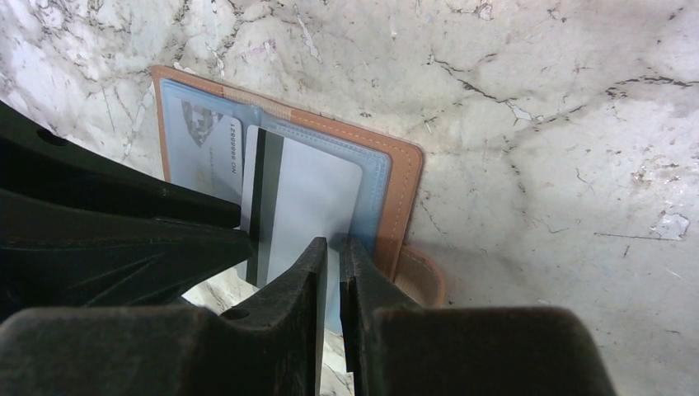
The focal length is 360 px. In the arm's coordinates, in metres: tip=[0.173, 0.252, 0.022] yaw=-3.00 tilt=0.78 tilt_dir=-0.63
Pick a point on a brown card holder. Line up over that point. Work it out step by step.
Brown card holder: pixel (406, 267)
Where the gripper would land: (351, 234)
Gap right in the image ≈ 0.028 m
Gap up in the image ≈ -0.007 m
Image right, in the arm's axes = (cos(yaw), sin(yaw)) = (cos(-3.00), sin(-3.00)) = (-0.990, -0.141)
Image up, in the arm's axes = (-sin(yaw), cos(yaw)) = (0.141, -0.990)
Move = gap right · image right + gap up · image up = 0.028 · (-0.990, -0.141) + (-0.007) · (0.141, -0.990) = (-0.029, 0.003) m
Target = tip + move = (0.173, 0.252) + (-0.029, 0.003) = (0.144, 0.255) m
Length of the move = √((-0.029)² + 0.003²) = 0.029 m
Lined up before the move (within 0.02 m)? 0.029 ≥ 0.02, so no
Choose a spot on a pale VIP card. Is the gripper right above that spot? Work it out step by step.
Pale VIP card: pixel (204, 136)
Where the gripper would land: (351, 234)
Gap right in the image ≈ -0.083 m
Gap up in the image ≈ 0.036 m
Image right, in the arm's axes = (cos(yaw), sin(yaw)) = (cos(-3.00), sin(-3.00)) = (-0.990, -0.141)
Image up, in the arm's axes = (-sin(yaw), cos(yaw)) = (0.141, -0.990)
Move = gap right · image right + gap up · image up = -0.083 · (-0.990, -0.141) + 0.036 · (0.141, -0.990) = (0.087, -0.024) m
Target = tip + move = (0.173, 0.252) + (0.087, -0.024) = (0.260, 0.228) m
Length of the move = √(0.087² + (-0.024)²) = 0.090 m
Lined up (within 0.02 m)? 0.090 ≥ 0.02, so no
